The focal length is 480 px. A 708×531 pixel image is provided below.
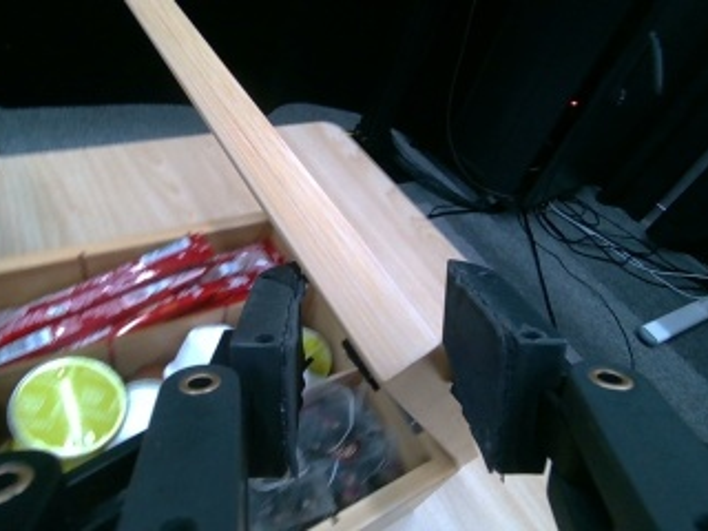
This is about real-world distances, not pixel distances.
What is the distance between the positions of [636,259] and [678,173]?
38.8 cm

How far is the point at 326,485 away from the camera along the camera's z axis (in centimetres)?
25.0

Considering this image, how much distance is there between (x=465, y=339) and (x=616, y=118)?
5.986 feet

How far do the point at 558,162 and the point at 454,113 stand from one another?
381 mm

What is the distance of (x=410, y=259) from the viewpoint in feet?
1.62

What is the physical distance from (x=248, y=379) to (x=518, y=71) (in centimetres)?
156.1

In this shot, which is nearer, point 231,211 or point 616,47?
point 231,211

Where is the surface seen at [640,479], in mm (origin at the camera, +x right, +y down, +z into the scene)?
(30, 23, 52)

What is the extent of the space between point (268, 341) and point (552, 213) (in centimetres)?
200.4

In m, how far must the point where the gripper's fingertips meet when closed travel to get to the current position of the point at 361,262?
0.009

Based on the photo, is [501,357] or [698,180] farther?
[698,180]

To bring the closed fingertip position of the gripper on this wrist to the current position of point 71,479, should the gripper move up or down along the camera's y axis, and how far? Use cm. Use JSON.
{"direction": "down", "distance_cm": 2.0}

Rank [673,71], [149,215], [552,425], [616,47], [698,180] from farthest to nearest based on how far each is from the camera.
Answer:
[698,180], [673,71], [616,47], [149,215], [552,425]

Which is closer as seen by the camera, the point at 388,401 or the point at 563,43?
the point at 388,401

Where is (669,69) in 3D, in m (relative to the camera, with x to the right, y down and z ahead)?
(1.042, -0.649, 1.626)

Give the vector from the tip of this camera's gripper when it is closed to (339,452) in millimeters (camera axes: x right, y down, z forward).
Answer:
(-12, 100, 160)

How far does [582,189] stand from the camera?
2065mm

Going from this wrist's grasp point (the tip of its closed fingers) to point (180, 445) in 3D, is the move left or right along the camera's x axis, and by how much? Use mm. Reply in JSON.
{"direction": "left", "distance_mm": 24}

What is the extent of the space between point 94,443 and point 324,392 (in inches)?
4.83

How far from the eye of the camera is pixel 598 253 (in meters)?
1.81

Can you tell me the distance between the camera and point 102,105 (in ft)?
4.98

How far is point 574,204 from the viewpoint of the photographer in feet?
6.57

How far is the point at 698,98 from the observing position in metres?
1.75

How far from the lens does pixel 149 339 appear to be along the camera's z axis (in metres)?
0.28

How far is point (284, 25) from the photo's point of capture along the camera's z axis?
1507mm

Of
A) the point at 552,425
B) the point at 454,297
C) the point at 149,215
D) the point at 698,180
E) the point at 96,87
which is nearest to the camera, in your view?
the point at 552,425

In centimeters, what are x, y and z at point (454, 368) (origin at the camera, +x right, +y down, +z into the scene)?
(2.0, 2.0, 9.6)
